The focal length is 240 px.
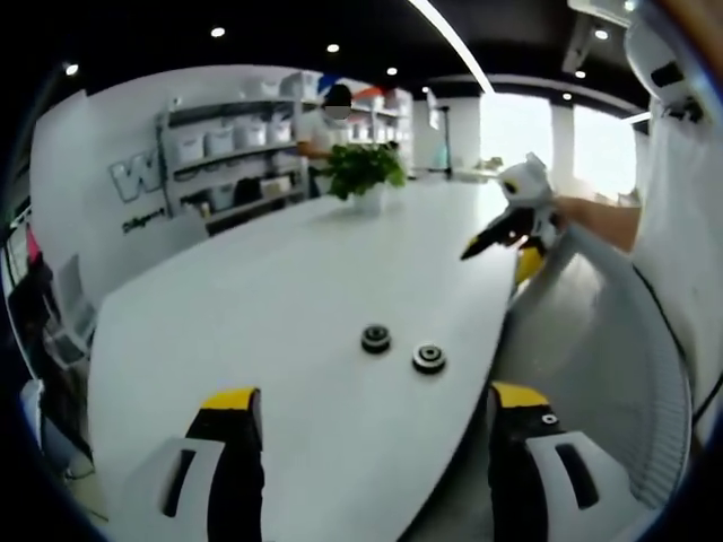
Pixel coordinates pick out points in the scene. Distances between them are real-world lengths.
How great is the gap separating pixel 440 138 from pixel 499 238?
5.067 metres

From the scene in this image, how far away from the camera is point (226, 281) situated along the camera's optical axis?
21.46 inches

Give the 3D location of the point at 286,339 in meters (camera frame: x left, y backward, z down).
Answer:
(0.129, -0.353, 0.097)

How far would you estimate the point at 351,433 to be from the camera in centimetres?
21.5

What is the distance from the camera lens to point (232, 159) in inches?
83.09

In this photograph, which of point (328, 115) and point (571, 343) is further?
point (328, 115)

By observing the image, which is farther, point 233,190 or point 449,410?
point 233,190

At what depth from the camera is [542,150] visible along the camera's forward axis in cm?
332.8

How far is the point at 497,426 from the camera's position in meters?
0.072

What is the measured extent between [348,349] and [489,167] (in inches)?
172.10

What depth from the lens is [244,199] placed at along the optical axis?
2061 millimetres

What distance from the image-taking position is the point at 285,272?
22.10 inches

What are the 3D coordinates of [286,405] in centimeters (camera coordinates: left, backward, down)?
(9.9, -24.7, 15.4)

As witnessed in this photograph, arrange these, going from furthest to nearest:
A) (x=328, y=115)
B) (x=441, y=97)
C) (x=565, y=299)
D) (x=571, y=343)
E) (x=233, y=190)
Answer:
(x=441, y=97)
(x=233, y=190)
(x=328, y=115)
(x=565, y=299)
(x=571, y=343)

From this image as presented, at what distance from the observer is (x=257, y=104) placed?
1776 mm

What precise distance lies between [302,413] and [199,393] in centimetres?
16.5

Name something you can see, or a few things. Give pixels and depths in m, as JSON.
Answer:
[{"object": "potted plant", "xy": [359, 174], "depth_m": 0.865}]

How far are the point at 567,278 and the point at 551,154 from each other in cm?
509.9
